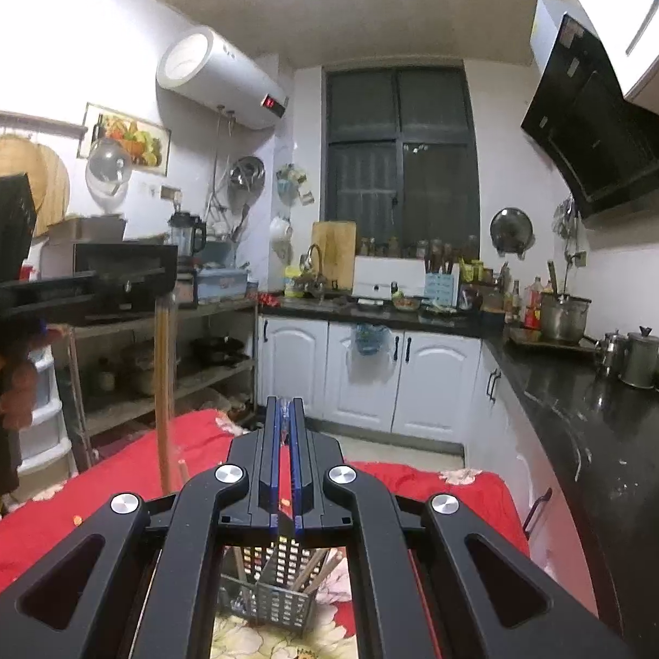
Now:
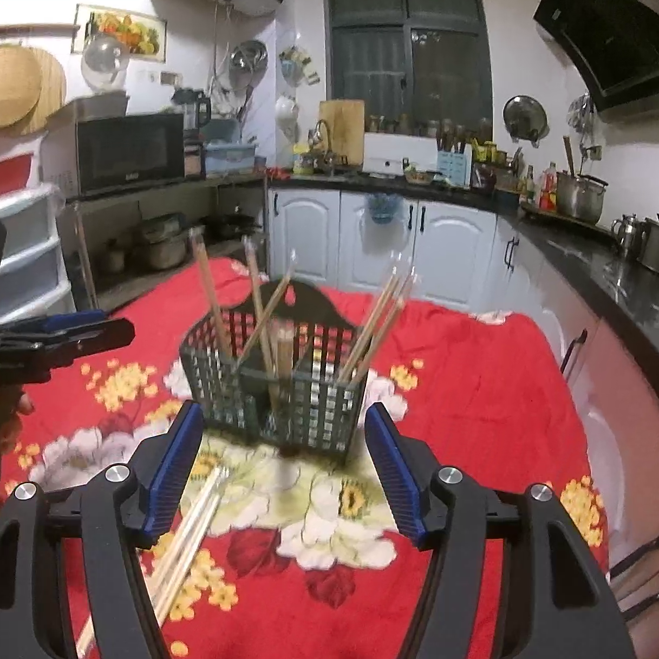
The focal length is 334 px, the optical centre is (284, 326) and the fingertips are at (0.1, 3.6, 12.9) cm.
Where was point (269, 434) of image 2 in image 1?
[239, 607]
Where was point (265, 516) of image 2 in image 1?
out of view
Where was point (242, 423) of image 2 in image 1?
[217, 598]
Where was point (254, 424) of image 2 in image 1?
[226, 599]
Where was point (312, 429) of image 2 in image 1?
[274, 609]
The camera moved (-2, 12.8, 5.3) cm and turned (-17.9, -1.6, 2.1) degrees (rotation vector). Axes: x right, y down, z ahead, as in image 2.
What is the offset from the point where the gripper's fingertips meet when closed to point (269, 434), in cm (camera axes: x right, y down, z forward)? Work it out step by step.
Match in image 1: (239, 607)
Lens distortion: too large to triangulate
Depth ≈ 33.3 cm
Right of the camera ≈ -1.5 cm
Down from the camera ≈ 11.2 cm
From the fingertips = (right, down, depth) − fingertips = (-1.5, 11.2, 33.3) − (0.1, 3.6, 12.9) = (-1.6, 7.6, 20.4) cm
Would the fingertips close on that exact spot? no
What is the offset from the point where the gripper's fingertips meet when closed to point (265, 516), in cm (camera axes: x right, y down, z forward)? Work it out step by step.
Match in image 1: out of view, so can't triangulate
Depth ≈ 25.9 cm
Right of the camera ≈ -1.7 cm
Down from the camera ≈ 16.8 cm
From the fingertips = (right, down, depth) − fingertips = (-1.7, 16.8, 25.9) − (0.1, 3.6, 12.9) = (-1.8, 13.2, 13.0) cm
Would the fingertips close on that exact spot? no
